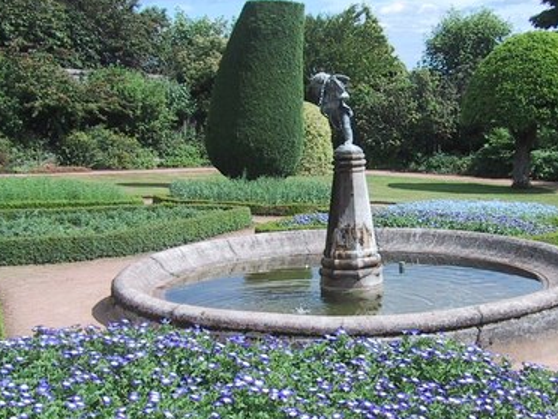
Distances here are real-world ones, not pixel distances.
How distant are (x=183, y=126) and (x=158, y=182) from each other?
10050 mm

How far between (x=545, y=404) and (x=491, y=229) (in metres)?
7.28

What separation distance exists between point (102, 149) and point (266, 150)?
11.1 m

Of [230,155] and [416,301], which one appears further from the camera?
[230,155]

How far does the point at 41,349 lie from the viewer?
5.65 m

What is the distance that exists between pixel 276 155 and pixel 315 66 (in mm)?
20921

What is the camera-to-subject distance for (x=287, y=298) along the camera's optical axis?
8.24 metres

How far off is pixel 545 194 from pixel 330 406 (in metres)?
18.6

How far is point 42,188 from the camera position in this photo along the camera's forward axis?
16503 millimetres

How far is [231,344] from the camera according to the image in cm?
576

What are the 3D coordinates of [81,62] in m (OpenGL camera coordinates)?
(-9.11, 6.80, -38.18)

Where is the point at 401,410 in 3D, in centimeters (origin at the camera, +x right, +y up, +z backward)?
(70, -115, -459)

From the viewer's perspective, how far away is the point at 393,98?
110 ft

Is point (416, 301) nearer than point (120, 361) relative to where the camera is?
No

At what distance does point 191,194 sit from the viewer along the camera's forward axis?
17.2 metres

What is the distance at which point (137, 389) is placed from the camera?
4890 mm

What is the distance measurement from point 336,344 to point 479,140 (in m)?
27.7

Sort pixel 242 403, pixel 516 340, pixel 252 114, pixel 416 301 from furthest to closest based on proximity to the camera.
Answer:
1. pixel 252 114
2. pixel 416 301
3. pixel 516 340
4. pixel 242 403

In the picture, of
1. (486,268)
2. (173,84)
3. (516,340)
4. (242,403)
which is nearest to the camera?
(242,403)

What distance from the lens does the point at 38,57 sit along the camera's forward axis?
1243 inches

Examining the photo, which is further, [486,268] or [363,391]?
[486,268]

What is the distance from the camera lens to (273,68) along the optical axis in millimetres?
20749

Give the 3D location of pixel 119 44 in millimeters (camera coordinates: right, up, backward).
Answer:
(-7656, 7924, -39578)
